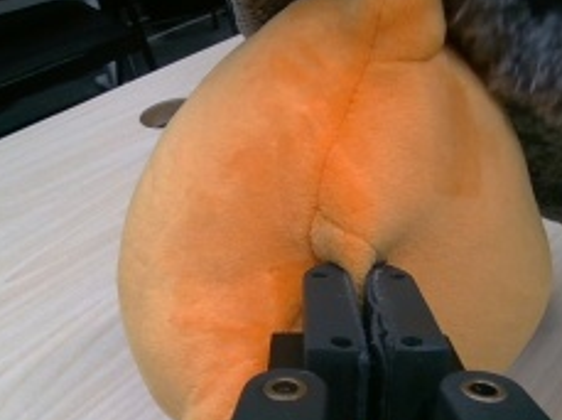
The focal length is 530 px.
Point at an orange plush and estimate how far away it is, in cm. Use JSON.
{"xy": [281, 180], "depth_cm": 10.2}
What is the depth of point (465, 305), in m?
0.123
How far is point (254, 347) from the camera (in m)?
0.102
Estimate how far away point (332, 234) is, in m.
0.102
